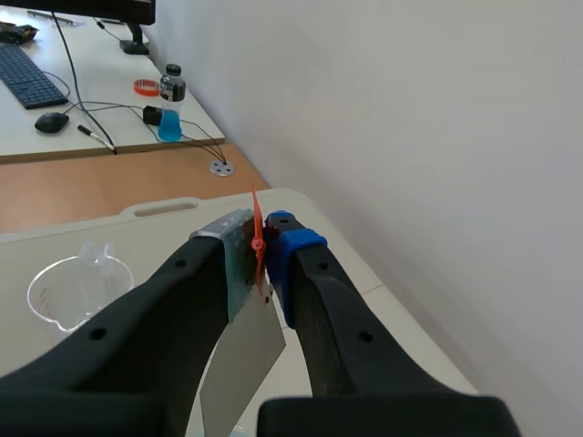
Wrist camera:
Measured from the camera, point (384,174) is 72.4 cm away.
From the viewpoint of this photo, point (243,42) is 102.6 cm away.
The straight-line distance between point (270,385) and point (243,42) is 93.7 cm.
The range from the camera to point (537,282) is 53.1 cm.
